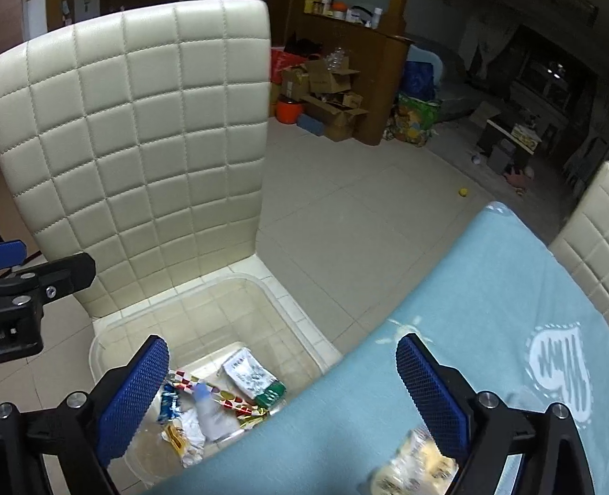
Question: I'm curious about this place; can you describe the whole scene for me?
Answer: This is a tilted indoor view of a home with a pale tiled floor, where a robot gripper reaches in beside a table covered in light blue. A cream padded chair holds a clear plastic container with wrappers and other small items inside. Further back, boxes and bags are piled by a wooden cabinet, and the far part of the room is dim and cluttered.

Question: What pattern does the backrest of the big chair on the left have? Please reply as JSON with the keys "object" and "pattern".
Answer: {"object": "chair backrest", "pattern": "stitched grid of squares"}

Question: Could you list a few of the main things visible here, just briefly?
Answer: Padded chairs, clear plastic bin, blue tablecloth, cardboard boxes, gripper fingers

Question: Please compute the straight-line distance between the point at x=253, y=338 and the teal cloth at x=464, y=346. Use mm. Answer in JSON.
Answer: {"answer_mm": 336}

Question: In this picture, how far from the camera is the point at x=161, y=414? Use mm. Answer in JSON.
Answer: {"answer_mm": 363}

Question: Which is closer: the teal cloth at x=464, y=346, the point at x=318, y=180? Answer in JSON.
Answer: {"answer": "teal cloth at x=464, y=346"}

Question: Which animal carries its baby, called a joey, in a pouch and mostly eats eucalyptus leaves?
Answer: That's the koala, a marsupial from Australia.

